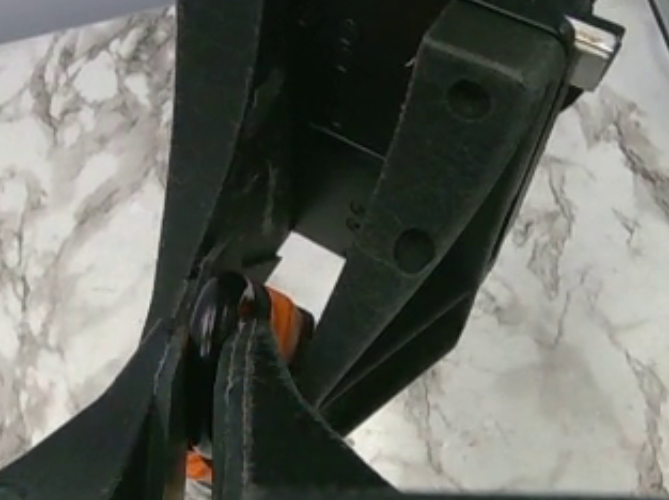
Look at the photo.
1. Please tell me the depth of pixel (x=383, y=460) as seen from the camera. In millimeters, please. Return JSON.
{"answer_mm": 482}
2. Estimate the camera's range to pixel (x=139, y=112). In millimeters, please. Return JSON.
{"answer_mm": 661}
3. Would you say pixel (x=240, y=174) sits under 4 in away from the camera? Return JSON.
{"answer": false}
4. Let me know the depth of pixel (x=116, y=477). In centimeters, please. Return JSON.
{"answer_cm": 7.8}
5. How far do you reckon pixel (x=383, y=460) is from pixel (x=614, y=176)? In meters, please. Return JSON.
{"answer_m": 0.235}
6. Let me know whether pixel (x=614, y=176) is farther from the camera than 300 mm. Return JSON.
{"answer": true}
